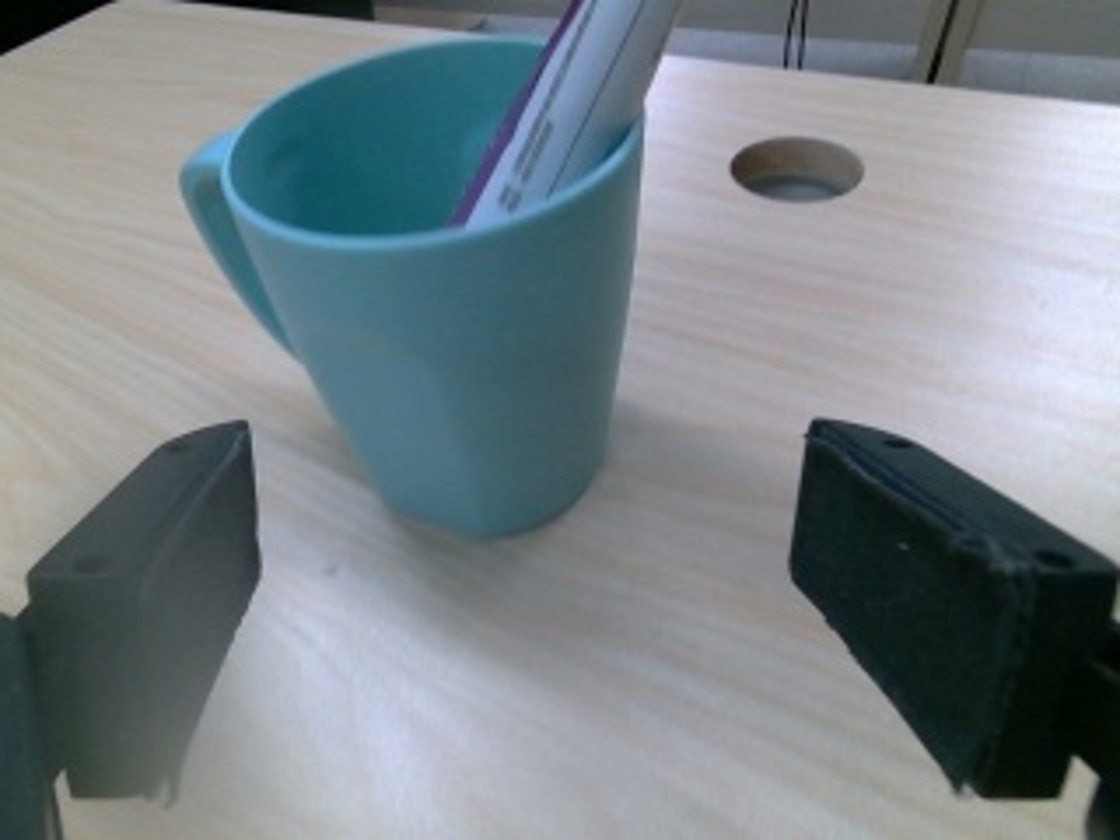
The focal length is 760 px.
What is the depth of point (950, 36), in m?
1.157
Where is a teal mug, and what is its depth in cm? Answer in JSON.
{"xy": [460, 299], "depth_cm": 13.6}
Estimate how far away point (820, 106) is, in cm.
33.2
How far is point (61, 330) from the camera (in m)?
0.302
